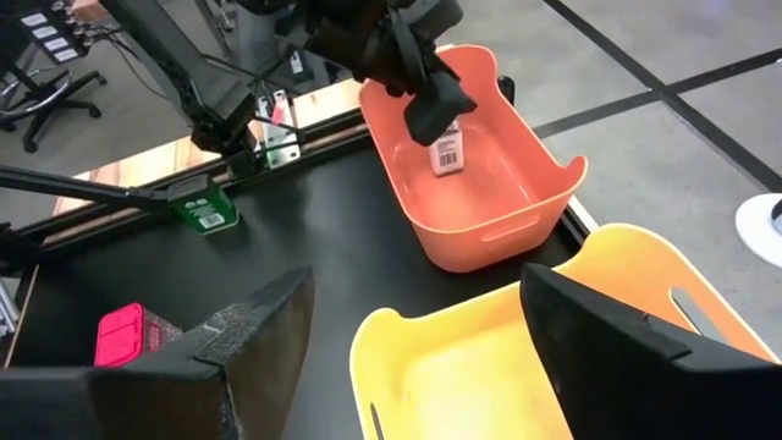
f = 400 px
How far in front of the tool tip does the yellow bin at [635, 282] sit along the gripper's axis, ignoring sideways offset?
22 centimeters more.
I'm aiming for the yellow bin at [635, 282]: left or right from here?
Right, judging by the image.
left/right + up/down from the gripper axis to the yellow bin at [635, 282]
Move 21 centimeters right and 12 centimeters down.
